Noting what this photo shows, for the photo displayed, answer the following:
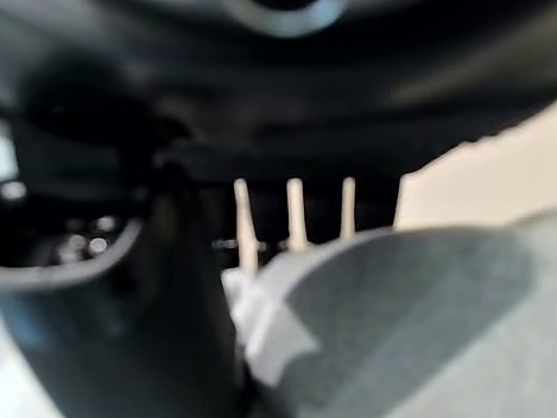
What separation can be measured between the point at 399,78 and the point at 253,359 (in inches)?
2.67

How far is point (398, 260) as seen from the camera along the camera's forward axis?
9.3cm

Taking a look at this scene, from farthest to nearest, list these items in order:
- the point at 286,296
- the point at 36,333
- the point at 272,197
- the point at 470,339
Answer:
the point at 272,197 → the point at 286,296 → the point at 470,339 → the point at 36,333

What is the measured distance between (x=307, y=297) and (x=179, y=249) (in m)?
0.045

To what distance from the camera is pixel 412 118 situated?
0.201 feet

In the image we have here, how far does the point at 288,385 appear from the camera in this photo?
7.8 cm

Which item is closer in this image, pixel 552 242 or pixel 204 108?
pixel 204 108

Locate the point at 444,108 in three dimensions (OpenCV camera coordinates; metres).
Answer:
(0.028, -0.017, 0.061)

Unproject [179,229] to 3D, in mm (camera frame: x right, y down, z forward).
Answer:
(-16, 4, 60)

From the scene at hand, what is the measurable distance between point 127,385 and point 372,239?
2.79 inches

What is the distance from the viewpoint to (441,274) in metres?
0.086

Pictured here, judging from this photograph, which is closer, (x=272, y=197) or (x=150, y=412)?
(x=150, y=412)

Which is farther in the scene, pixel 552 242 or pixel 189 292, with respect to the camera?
pixel 552 242

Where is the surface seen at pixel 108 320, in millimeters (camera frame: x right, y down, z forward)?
(-23, 15, 51)

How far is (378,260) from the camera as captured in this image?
0.095 m

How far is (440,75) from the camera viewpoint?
2.16 inches

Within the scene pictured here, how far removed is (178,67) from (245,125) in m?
0.013

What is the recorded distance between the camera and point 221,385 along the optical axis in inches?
2.65

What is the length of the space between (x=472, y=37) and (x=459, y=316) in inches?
2.29

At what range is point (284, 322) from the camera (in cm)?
9.0

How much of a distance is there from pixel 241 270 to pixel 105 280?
8.8 centimetres

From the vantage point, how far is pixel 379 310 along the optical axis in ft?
0.275

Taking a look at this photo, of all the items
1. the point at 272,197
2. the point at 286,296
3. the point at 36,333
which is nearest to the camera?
the point at 36,333
